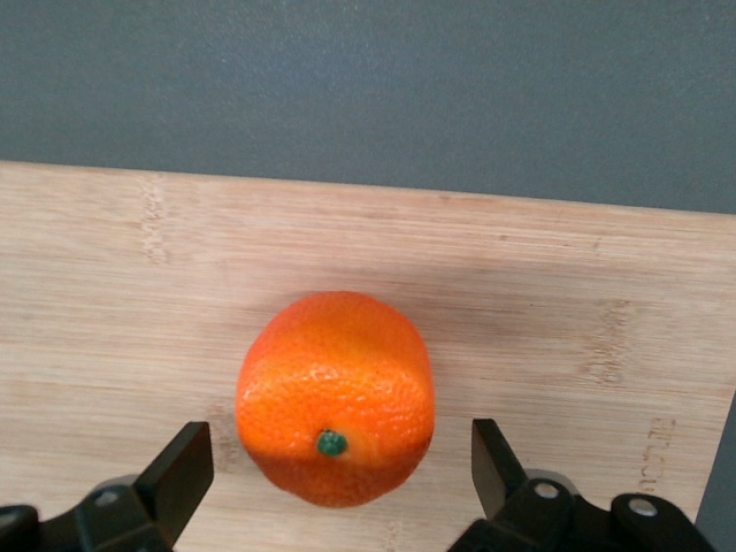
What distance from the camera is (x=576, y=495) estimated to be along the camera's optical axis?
4.16 inches

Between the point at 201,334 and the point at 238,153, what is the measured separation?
7.5 centimetres

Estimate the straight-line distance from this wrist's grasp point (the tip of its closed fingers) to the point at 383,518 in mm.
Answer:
62

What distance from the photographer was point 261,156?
0.177 metres

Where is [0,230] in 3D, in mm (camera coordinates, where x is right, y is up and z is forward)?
(-147, 20, 175)

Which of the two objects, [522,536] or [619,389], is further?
[619,389]

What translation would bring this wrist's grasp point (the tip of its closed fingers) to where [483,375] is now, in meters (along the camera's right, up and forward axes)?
(0.056, 0.023, 0.018)

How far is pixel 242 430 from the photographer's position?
0.136 m

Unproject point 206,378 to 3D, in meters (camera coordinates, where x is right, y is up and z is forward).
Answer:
(-0.070, -0.041, 0.187)

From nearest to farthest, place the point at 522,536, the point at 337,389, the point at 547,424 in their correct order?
the point at 522,536 → the point at 337,389 → the point at 547,424

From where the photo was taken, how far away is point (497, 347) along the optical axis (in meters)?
0.179

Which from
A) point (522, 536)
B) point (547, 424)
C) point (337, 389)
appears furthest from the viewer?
point (547, 424)

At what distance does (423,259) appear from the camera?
6.77 inches

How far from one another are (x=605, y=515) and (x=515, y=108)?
0.139 meters

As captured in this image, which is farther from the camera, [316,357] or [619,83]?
[619,83]

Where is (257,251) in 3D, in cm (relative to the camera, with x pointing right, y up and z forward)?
(-4.5, 1.2, 17.3)

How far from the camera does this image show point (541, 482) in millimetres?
110

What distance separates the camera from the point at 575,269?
171 mm

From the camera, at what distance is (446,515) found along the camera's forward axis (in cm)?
20.1

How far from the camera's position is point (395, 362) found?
13.2 cm

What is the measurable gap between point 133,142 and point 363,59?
3.81 inches

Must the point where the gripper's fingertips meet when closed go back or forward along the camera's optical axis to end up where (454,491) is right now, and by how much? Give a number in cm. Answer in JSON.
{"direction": "forward", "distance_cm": 3.3}

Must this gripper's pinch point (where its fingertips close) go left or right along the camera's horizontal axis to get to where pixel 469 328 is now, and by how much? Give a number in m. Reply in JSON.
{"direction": "right", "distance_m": 0.049}

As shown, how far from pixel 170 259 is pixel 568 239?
155 mm

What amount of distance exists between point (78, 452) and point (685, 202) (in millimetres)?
281

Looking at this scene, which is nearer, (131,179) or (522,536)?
(522,536)

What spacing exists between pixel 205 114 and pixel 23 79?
0.235 ft
